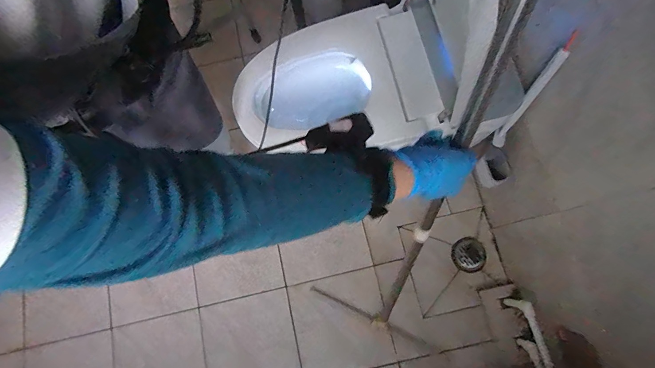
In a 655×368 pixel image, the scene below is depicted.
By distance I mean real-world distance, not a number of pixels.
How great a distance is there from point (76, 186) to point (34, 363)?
4.514 ft

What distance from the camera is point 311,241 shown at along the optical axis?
1100mm

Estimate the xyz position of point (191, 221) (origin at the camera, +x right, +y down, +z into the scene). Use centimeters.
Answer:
(-8.7, 2.4, 21.4)

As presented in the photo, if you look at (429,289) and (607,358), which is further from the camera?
(429,289)

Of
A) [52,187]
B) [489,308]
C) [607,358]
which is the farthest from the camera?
[489,308]

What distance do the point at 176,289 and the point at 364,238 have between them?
64.6 centimetres

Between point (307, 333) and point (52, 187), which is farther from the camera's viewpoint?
point (307, 333)

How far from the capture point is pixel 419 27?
0.81 metres

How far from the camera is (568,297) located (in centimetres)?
84.9

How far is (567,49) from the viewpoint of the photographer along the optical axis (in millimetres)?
641

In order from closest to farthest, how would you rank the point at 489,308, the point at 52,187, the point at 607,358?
the point at 52,187 < the point at 607,358 < the point at 489,308

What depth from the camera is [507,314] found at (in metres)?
0.99

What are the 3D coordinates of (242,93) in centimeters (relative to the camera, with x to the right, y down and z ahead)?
(-22.0, -23.4, 86.3)

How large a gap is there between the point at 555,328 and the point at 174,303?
1.13 meters

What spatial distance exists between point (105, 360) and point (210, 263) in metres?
0.46

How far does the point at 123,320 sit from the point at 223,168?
1.13m

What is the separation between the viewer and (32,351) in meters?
1.10

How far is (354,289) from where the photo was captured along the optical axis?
3.565ft

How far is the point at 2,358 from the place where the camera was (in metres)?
1.09

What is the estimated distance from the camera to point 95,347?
1096mm

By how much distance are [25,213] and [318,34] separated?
31.55 inches

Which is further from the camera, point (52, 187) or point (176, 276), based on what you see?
point (176, 276)

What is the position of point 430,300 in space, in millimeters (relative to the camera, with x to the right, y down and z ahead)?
(335, 377, 1073)
